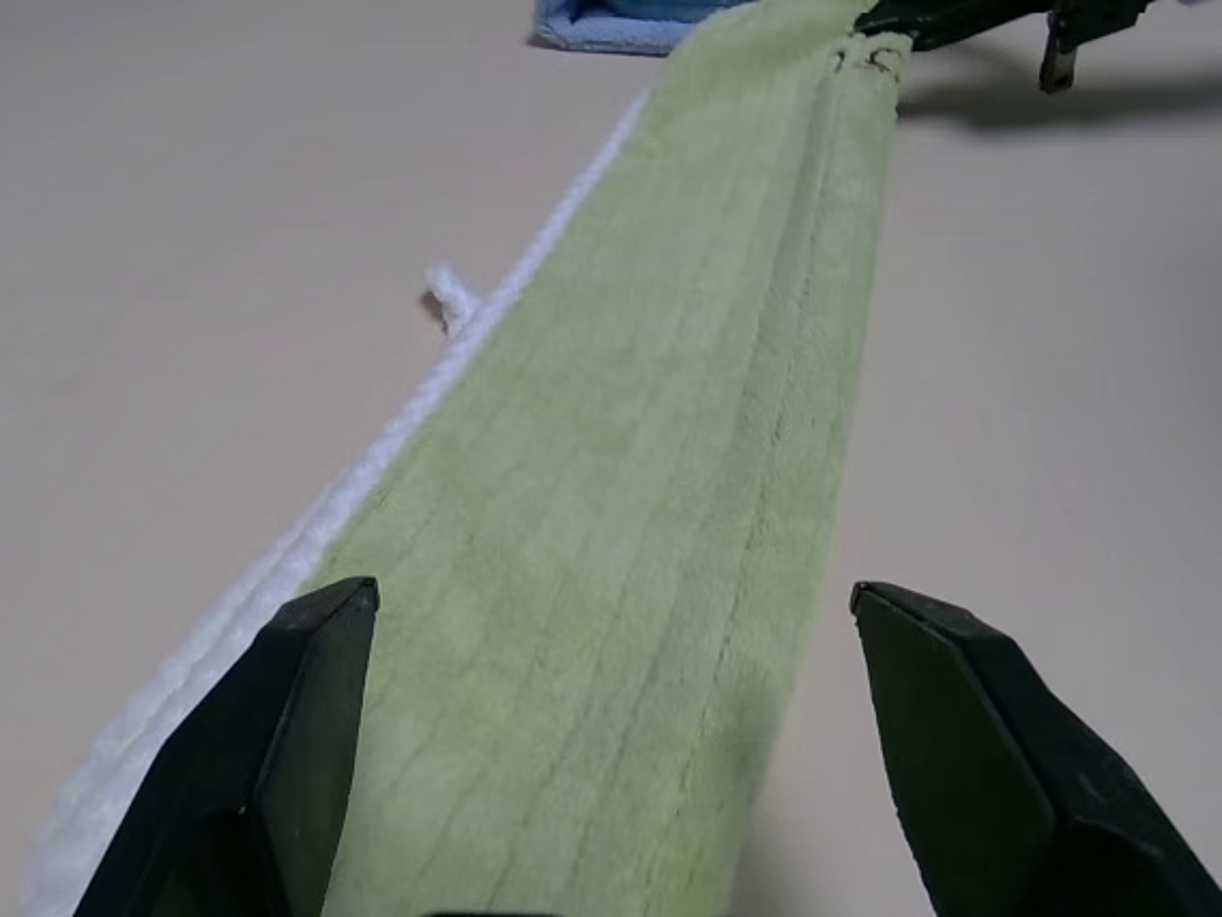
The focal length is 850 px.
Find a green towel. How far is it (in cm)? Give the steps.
Pixel: (593, 537)
Edges: (384, 482), (823, 561)
Size in pixels = √((823 - 384)² + (561 - 482)²) = 446 px
Physical size ≈ 12.4 cm
Distance from the camera = focal length · physical size / size in pixels = 850 · 12.4 / 446 = 23.6 cm
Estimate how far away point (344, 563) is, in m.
0.226
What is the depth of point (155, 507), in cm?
24.9
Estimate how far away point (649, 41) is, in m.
0.470
